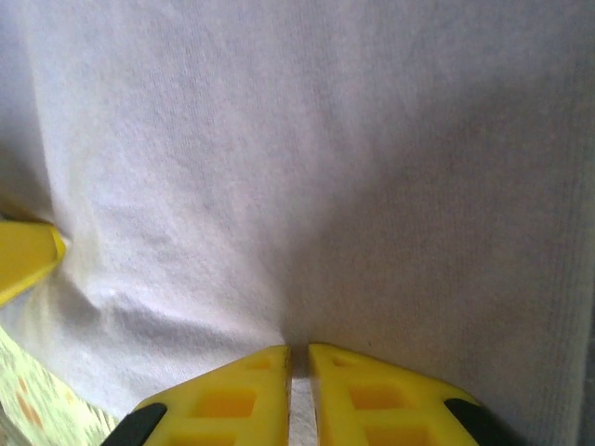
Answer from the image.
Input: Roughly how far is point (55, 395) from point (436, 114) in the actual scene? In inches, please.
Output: 14.1 in.
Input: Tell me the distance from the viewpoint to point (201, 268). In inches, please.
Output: 4.2 in.
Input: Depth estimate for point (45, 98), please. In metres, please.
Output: 0.139 m.
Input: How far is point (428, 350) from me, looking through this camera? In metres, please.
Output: 0.075 m.
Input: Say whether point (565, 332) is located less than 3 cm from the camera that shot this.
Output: No.
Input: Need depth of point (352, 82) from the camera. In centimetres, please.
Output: 6.8 cm.
